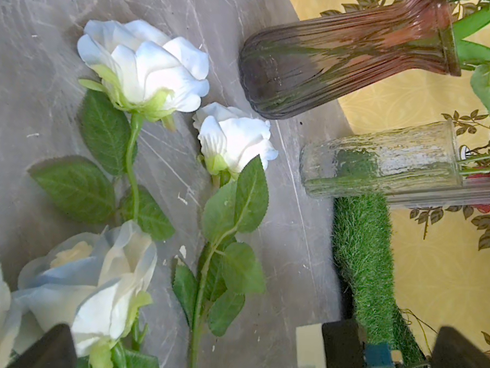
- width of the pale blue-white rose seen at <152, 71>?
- About 54 millimetres, judging by the image.
